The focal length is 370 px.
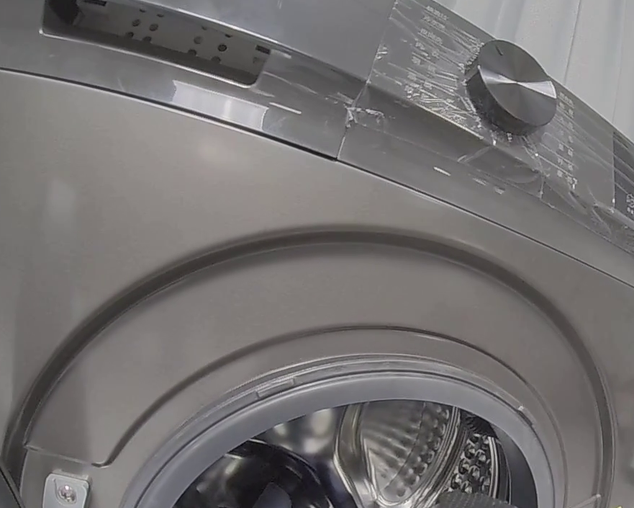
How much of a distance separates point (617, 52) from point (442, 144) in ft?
4.255

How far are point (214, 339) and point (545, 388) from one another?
0.217 m

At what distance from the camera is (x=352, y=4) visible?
0.184 metres

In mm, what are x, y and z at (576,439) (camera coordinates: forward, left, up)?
(223, -197, -149)

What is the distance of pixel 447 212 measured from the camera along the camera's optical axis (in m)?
0.193

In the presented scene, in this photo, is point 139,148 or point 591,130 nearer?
point 139,148

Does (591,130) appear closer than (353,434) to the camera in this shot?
Yes

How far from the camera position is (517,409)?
20.6 centimetres

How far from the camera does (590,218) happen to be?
0.207 m

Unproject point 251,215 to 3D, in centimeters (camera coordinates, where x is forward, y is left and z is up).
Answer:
(18.0, 3.0, 1.7)

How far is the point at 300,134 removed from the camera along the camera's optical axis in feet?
0.593

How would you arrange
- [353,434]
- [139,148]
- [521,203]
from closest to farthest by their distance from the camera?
[139,148]
[521,203]
[353,434]

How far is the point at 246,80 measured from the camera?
0.177m

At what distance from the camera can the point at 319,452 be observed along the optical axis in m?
0.473

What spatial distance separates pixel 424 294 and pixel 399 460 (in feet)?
1.374

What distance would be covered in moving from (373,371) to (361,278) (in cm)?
5.0

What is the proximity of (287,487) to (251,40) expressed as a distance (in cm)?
50.4

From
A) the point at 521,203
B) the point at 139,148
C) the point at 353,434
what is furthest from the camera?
the point at 353,434

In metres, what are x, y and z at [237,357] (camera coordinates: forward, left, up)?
(0.190, 0.041, -0.050)

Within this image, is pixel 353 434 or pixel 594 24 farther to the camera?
pixel 594 24

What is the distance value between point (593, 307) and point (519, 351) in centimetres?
6.8

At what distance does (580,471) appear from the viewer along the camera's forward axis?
0.223 meters

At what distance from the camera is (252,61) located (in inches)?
6.91
